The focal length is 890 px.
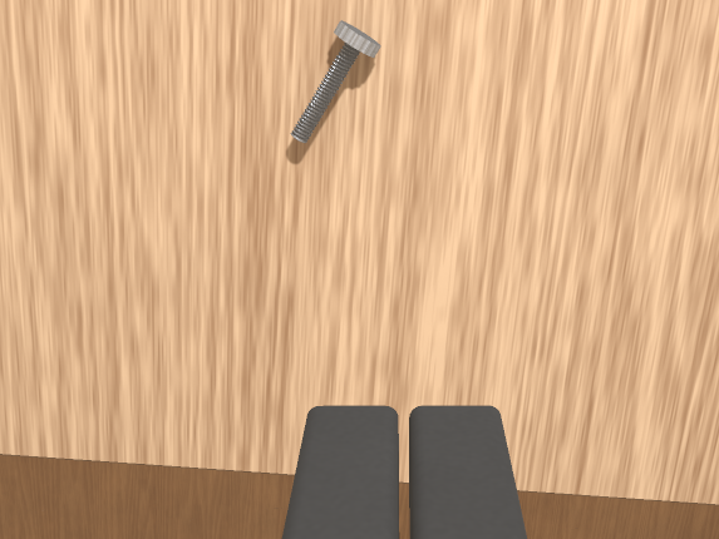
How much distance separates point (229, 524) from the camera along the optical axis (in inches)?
46.95

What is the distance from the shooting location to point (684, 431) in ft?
1.383

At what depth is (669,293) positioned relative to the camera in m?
0.398

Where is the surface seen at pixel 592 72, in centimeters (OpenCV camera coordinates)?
(9.7, -8.2, 36.7)

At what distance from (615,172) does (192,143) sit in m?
0.183

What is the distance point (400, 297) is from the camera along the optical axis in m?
0.405

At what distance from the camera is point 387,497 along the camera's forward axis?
7.7 centimetres

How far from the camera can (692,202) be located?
38.4 centimetres

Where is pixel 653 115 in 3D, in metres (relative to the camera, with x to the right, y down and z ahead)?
(0.124, -0.065, 0.372)

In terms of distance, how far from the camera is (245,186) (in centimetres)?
39.1

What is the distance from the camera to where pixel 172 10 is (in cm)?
36.7

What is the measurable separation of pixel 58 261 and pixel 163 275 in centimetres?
4.7
